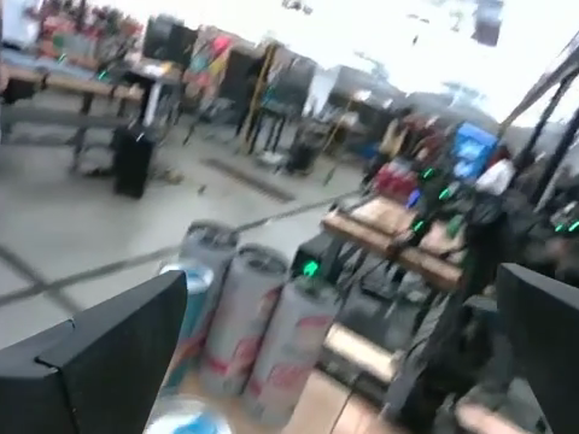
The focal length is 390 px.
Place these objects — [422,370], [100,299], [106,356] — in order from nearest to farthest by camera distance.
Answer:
1. [106,356]
2. [422,370]
3. [100,299]

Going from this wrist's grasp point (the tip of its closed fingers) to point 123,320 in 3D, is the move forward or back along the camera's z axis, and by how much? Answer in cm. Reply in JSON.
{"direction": "back", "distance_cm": 3.3}

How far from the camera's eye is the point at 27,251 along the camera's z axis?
7.248 ft

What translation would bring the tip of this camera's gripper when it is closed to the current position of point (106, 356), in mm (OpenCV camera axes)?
(-45, 5, -39)

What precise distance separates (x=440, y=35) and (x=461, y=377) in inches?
199.52

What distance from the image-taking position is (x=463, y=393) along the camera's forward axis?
2.067 ft

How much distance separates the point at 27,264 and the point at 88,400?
2.458 metres

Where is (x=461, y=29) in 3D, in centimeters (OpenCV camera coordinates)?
(205.7, -224.5, 462.1)

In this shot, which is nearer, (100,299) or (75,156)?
(100,299)

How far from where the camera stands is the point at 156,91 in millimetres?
3806

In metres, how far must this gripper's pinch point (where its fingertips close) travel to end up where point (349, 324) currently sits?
2.439

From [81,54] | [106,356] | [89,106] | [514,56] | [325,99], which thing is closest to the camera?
[106,356]

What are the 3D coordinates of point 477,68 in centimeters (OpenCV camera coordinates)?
(229.4, -182.2, 471.9)

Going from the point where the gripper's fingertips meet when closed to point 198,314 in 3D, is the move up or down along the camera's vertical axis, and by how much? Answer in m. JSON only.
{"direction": "down", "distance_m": 0.068}

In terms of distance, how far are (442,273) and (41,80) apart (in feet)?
9.867

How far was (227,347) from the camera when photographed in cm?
38.8

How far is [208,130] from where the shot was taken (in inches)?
238.14

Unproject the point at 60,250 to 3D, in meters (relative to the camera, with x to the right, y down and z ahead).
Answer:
(-1.356, 0.197, 2.327)

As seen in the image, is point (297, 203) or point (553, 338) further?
point (297, 203)

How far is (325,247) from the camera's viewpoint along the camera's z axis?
2335 millimetres

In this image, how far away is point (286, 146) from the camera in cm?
571.8

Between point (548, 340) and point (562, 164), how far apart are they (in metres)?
1.765

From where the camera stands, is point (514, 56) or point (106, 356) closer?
point (106, 356)

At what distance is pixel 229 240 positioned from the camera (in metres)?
0.405

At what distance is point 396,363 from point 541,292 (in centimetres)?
81.2

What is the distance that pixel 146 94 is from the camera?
381.0 cm

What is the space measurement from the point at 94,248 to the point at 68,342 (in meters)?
2.681
